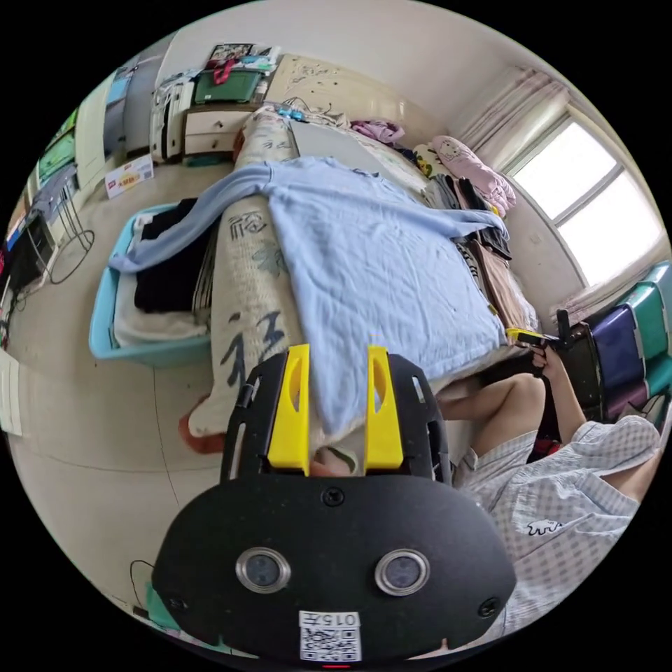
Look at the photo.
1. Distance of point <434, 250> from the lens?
17.0 in.
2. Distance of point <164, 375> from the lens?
18.8 in.
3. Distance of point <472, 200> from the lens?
22.0 in.
